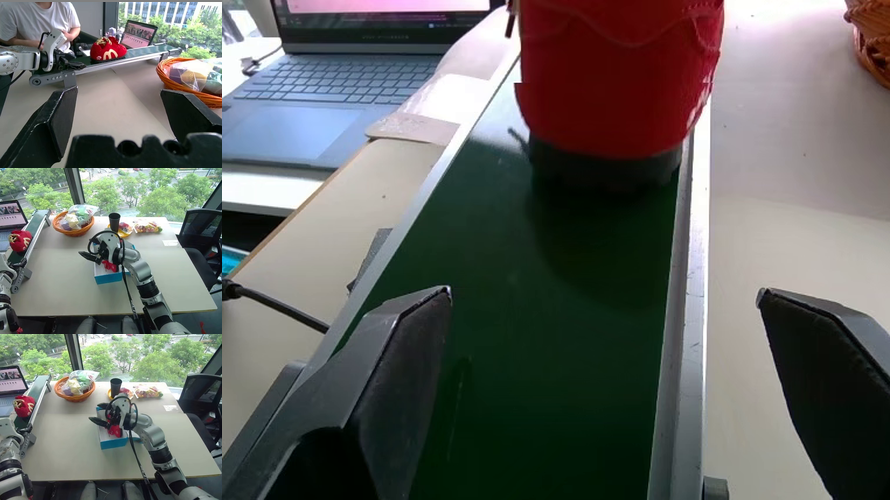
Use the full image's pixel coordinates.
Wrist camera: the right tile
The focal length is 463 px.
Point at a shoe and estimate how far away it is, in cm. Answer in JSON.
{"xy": [617, 77], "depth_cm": 14.0}
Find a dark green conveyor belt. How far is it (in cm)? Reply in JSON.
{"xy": [543, 350], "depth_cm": 12.2}
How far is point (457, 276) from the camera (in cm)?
13.9
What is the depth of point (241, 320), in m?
0.210
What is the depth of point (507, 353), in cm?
12.1
